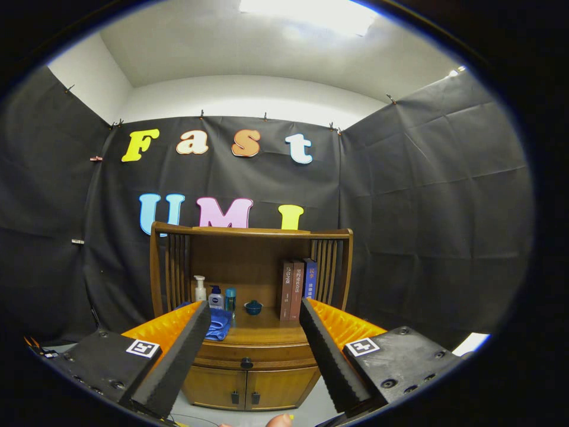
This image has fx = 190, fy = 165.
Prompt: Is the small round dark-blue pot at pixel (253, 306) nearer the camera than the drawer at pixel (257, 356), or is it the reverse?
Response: The drawer is nearer the lens.

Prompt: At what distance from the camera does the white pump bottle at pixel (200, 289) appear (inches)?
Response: The camera is 25.4in from the white pump bottle at pixel (200, 289).

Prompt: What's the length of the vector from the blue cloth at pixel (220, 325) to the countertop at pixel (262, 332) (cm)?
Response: About 15.2cm.

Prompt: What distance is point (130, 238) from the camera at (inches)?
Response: Somewhere near 38.3in.

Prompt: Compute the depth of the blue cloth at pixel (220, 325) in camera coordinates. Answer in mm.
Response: Somewhere near 478mm.

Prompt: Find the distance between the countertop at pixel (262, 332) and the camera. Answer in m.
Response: That's 0.535m.

